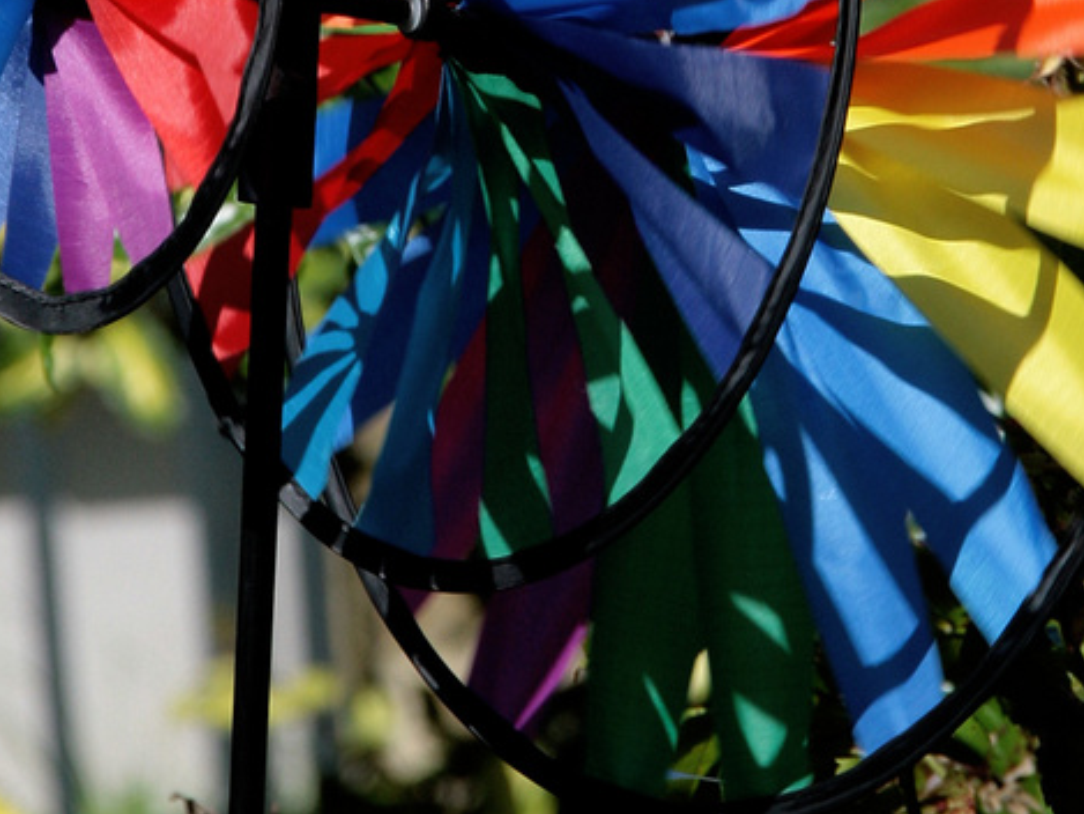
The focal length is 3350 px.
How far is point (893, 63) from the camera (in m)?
0.775
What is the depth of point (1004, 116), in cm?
75.2
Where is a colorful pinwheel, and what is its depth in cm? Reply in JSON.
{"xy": [953, 93], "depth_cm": 76.4}
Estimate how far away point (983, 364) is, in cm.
73.3
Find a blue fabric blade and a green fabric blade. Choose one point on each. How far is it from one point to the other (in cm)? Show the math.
Blue fabric blade: at (849, 435), depth ≈ 74.2 cm
Green fabric blade: at (505, 354), depth ≈ 75.2 cm
Offset in the image plane ≈ 7.8 cm
Depth offset = 75.2 − 74.2 = 1.0 cm
Straight-line distance = √(offset in the image plane² + depth offset²) = √(7.8² + 1.0²) = 7.9 cm
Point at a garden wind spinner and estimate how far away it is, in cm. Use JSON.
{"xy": [636, 35], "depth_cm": 73.3}
